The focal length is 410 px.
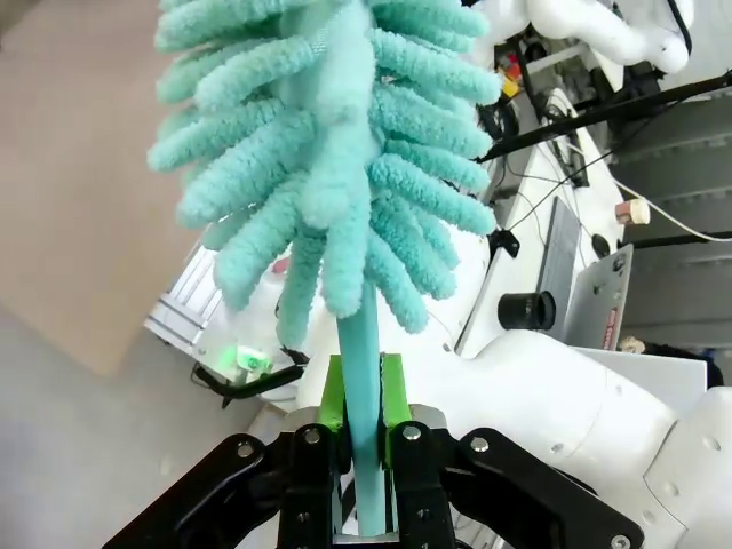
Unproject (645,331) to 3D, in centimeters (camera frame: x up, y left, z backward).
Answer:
(-32.6, -180.4, -224.7)

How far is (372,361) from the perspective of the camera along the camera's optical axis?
11.5 cm

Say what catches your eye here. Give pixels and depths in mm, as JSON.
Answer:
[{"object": "fluffy teal duster", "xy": [333, 172], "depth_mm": 79}]

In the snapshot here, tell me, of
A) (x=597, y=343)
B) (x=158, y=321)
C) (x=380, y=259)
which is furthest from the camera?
(x=597, y=343)

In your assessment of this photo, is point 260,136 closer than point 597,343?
Yes

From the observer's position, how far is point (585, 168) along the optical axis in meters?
1.10

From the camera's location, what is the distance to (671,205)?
248.0 cm

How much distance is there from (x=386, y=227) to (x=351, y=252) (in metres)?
0.02

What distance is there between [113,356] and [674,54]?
1.21 metres

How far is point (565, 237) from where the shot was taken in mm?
1032

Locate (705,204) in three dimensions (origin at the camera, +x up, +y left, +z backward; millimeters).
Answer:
(550, -2436, -2237)

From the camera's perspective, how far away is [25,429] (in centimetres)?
93.8

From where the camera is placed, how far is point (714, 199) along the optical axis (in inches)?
85.87

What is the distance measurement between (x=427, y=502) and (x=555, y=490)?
3.3 cm

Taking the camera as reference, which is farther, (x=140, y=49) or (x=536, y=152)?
(x=536, y=152)

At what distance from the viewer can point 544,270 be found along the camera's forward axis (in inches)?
37.88

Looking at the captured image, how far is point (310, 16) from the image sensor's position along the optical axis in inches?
2.87

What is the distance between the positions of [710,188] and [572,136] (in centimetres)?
223.2
